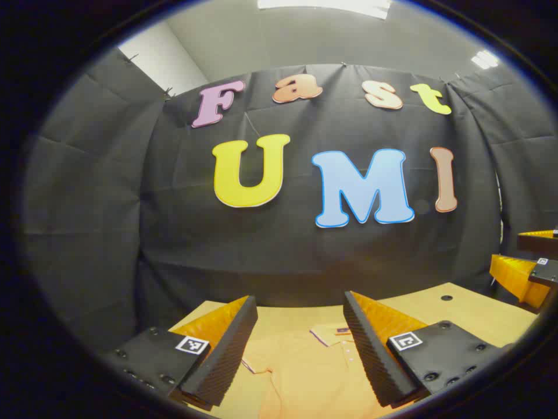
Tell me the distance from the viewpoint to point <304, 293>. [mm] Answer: About 674 millimeters.
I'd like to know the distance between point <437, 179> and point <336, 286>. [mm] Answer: About 733 millimeters.
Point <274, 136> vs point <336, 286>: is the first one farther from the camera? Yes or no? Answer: Yes.
